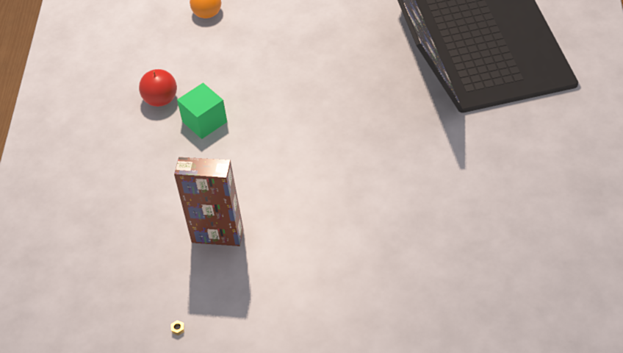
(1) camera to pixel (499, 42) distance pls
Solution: roughly 2.17 meters
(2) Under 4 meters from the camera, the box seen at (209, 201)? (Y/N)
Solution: Y
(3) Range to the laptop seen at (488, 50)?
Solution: roughly 2.16 meters
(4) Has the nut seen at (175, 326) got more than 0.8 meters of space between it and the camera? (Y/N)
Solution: Y
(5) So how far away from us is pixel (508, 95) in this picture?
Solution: roughly 2.08 meters
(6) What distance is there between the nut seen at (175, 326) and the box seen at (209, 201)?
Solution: roughly 0.21 meters
